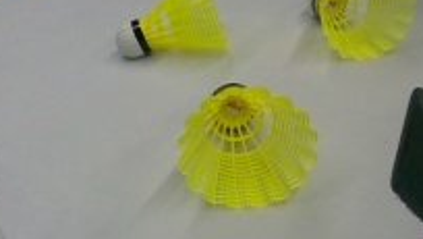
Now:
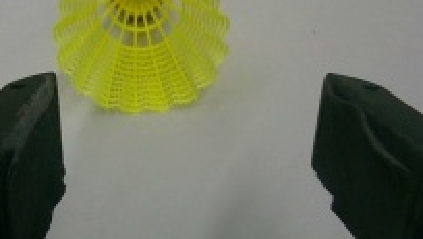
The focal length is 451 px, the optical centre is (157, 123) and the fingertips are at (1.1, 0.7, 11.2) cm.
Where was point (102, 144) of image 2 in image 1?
[211, 233]
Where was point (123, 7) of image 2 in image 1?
[221, 121]
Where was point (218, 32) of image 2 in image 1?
[307, 143]
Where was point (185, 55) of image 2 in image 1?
[277, 160]
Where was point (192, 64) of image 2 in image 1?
[283, 168]
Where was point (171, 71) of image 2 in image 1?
[265, 174]
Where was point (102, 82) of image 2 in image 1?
[209, 182]
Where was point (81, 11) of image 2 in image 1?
[196, 126]
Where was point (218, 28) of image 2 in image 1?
[308, 139]
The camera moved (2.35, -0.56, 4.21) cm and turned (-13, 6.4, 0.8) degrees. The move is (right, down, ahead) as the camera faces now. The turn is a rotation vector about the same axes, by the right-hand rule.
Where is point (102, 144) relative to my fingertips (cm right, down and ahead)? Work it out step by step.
Match in image 1: (211, 233)
Lens distortion: small
Corrected for the turn = (211, 233) rotated by (13, -6.4, -0.8) degrees = (160, 128)
Shift in x = 160 - 102 = 58 px
Pixels from centre = 160 - 157 = 3 px
Depth = (focal length × move right - pixels from centre × move ahead) / shift = (451 × 2.35 - 3 × 4.21) / 58 = (1059.85 - 12.63) / 58 = 1047.22 / 58 = 18.1 cm
Right of the camera = (x - centre x) × depth / focal length = (102 - 157) × 18.1 / 451 = -2.2 cm
Down from the camera = (y - centre y) × depth / focal length = (144 - 123) × 18.1 / 451 = 0.8 cm
Offset = (right, down, depth) - fingertips = (-2.2, 0.8, 18.1) - (1.1, 0.7, 11.2) = (-3.3, 0.1, 6.9) cm
Between the fingers? no
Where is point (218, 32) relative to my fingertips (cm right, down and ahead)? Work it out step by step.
Match in image 1: (307, 143)
Lens distortion: small
Corrected for the turn = (307, 143) rotated by (13, -6.4, -0.8) degrees = (254, 39)
Shift in x = 254 - 218 = 36 px
Pixels from centre = 254 - 157 = 97 px
Depth = (focal length × move right - pixels from centre × move ahead) / shift = (451 × 2.35 - 97 × 4.21) / 36 = (1059.85 - 408.37) / 36 = 651.48 / 36 = 18.1 cm
Right of the camera = (x - centre x) × depth / focal length = (218 - 157) × 18.1 / 451 = 2.4 cm
Down from the camera = (y - centre y) × depth / focal length = (32 - 123) × 18.1 / 451 = -3.7 cm
Offset = (right, down, depth) - fingertips = (2.4, -3.7, 18.1) - (1.1, 0.7, 11.2) = (1.3, -4.4, 6.9) cm
Between the fingers? no
